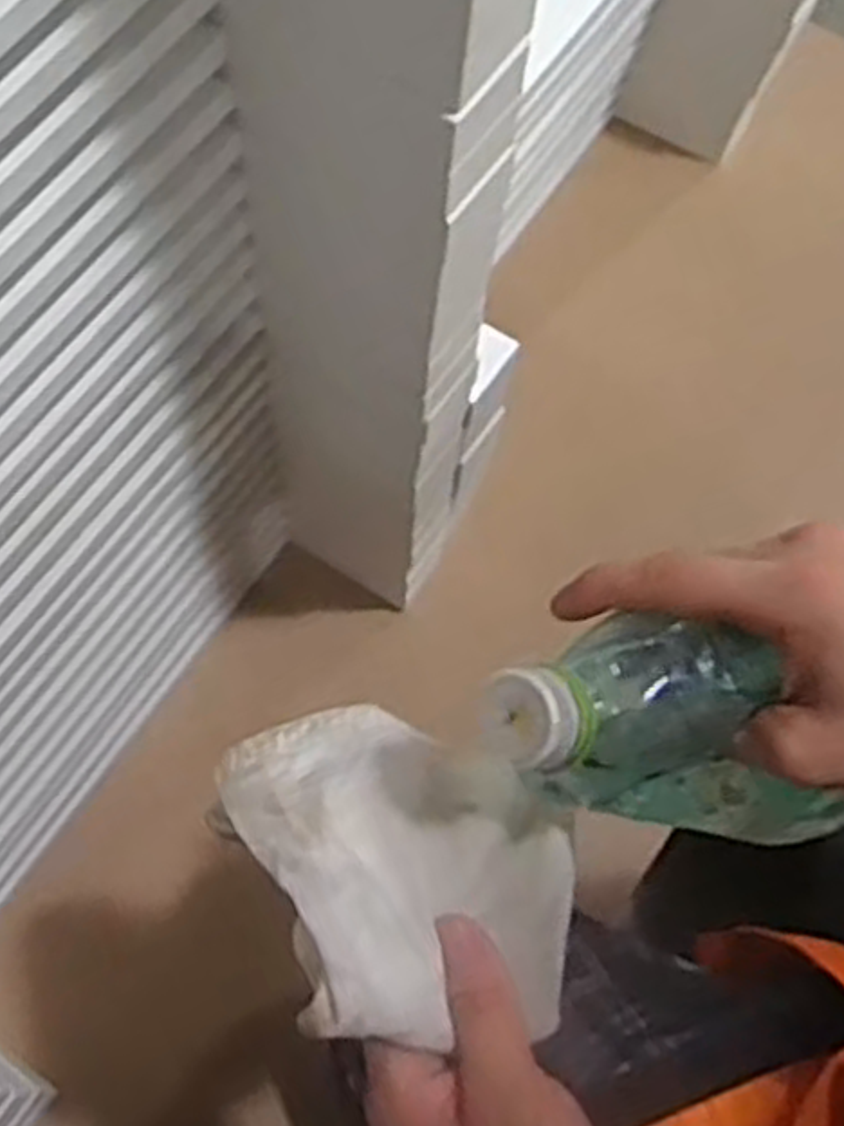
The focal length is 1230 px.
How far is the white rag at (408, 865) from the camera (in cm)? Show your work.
Endpoints: (227, 823), (571, 825)
Real size ≈ 11.3 cm
Apparent size = √((571 - 227)² + (825 - 823)²) = 344 px
Depth = focal length · real size / apparent size = 1230 · 11.3 / 344 = 40.4 cm
